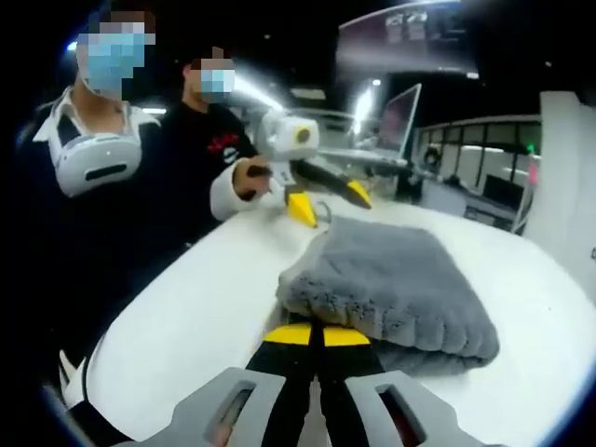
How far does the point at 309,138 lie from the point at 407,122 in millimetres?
353

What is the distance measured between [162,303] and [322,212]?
1.076 ft

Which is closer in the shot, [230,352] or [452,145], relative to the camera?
[230,352]

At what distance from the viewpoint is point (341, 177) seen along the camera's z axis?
0.306 m

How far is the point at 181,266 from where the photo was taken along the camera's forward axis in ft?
0.616

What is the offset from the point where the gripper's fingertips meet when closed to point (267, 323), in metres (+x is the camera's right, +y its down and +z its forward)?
(-0.045, 0.018, 0.017)

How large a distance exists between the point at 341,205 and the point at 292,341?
1.349 ft

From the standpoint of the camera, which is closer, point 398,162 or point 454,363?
point 454,363

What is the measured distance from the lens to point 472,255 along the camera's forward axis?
0.970ft

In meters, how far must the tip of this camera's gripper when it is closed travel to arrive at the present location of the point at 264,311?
0.059

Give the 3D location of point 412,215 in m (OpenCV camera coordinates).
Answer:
(0.270, -0.044, 0.476)

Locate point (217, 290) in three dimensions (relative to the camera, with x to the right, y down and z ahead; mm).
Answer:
(-89, 55, 169)

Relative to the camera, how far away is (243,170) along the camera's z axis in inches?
13.28

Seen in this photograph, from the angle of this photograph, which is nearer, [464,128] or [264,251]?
[264,251]

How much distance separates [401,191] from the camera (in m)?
0.644

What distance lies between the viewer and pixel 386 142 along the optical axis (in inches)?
23.43

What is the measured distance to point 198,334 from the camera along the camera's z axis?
119mm

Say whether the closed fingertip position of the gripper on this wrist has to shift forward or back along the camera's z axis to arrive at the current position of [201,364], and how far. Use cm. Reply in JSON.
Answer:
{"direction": "back", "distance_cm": 3.0}

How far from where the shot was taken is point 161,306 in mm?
131

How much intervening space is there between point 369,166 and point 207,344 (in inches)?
21.10

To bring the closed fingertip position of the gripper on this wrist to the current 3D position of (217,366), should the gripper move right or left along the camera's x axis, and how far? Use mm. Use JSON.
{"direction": "left", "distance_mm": 74}

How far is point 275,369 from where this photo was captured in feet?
0.199

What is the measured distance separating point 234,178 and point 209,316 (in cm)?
28.1

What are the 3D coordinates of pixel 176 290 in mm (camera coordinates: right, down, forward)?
(-130, 56, 155)

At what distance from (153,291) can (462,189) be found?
9.147ft

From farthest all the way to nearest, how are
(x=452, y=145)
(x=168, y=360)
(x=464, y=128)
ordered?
(x=452, y=145)
(x=464, y=128)
(x=168, y=360)

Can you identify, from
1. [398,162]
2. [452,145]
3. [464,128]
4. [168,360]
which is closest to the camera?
[168,360]
